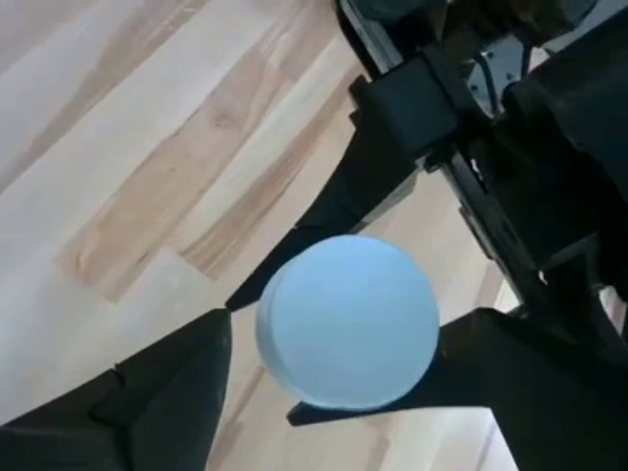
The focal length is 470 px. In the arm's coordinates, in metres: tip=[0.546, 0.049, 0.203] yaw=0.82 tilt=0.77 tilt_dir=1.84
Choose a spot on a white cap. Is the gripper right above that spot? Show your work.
White cap: pixel (348, 321)
Spot straight below the gripper: (365, 332)
Gap right in the image ~ -0.010 m
Gap up in the image ~ 0.000 m
Image right, in the arm's axes = (cos(yaw), sin(yaw)) = (cos(0.82), sin(0.82)) = (0.682, 0.731)
Image up, in the arm's axes = (-sin(yaw), cos(yaw)) = (-0.731, 0.682)
Move = gap right * image right + gap up * image up = -0.010 * (0.682, 0.731) + 0.000 * (-0.731, 0.682) = (-0.007, -0.007) m
Target = tip + move = (0.546, 0.049) + (-0.007, -0.007) = (0.539, 0.042) m
Distance to move = sqrt((-0.007)**2 + (-0.007)**2) = 0.010 m
Lined up (within 0.02 m)? 0.010 < 0.02, so yes
